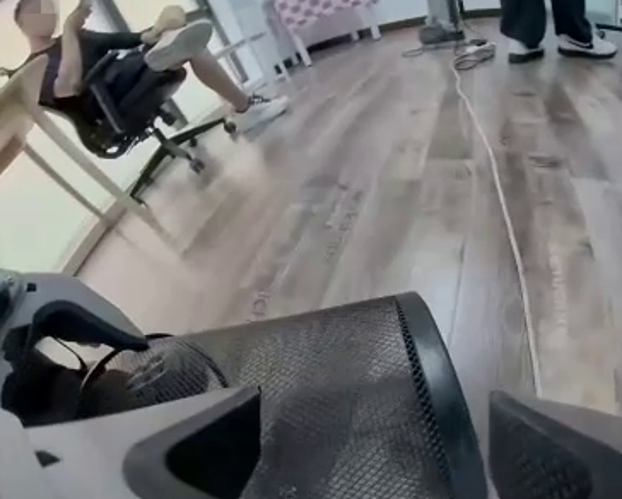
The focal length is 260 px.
Prompt: In this picture, how far from the camera is point (527, 315)? A rough figure will do.
Response: About 0.24 m.

Prompt: In this picture, how far from the camera is point (240, 94)? A rough figure will do.
Response: About 1.17 m.

Prompt: In this picture, how far from the camera is point (258, 265)? A rough figure will do.
Response: About 0.53 m.

Prompt: In this picture, how far from the camera is point (446, 337)? A rough figure will do.
Response: About 0.28 m.

Prompt: In this picture, how far from the camera is point (270, 195)? A rough figure will do.
Response: About 0.70 m.

Prompt: In this picture, how far from the camera is point (551, 154)? A rough figure will do.
Response: About 0.38 m.

